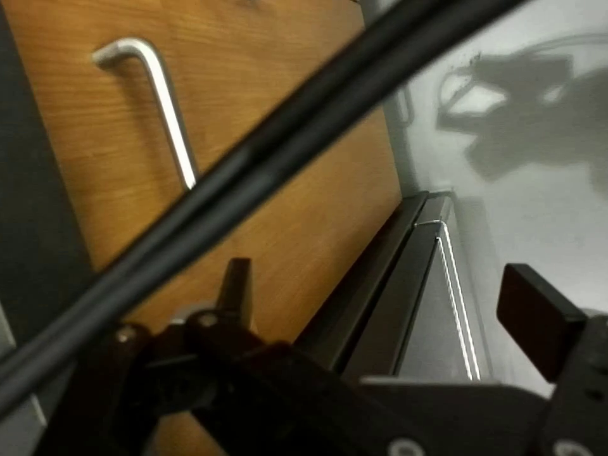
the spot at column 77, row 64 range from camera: 20 cm.
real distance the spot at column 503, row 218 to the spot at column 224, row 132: 77 cm.
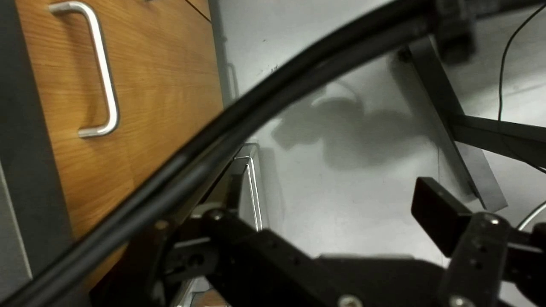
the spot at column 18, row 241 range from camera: 17 cm.
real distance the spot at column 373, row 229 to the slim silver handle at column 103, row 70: 105 cm.
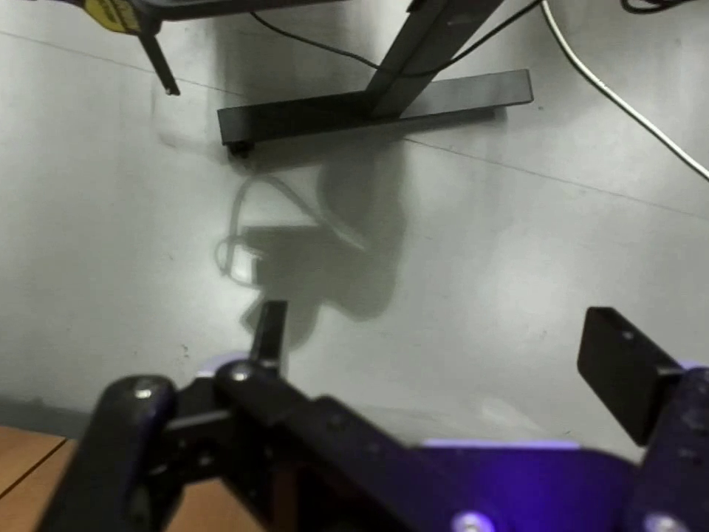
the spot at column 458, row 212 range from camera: 112 cm.
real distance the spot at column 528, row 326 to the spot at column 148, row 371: 77 cm.
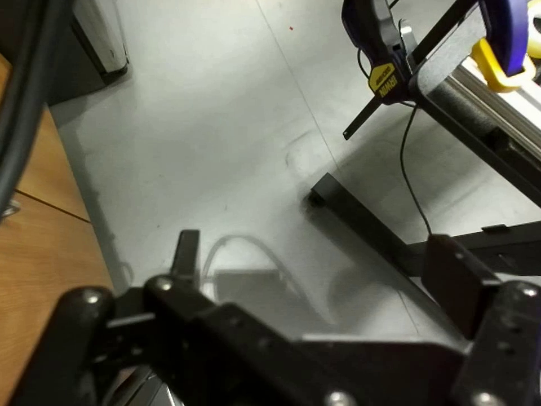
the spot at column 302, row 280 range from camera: 113 cm.
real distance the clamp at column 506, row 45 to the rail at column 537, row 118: 7 cm.
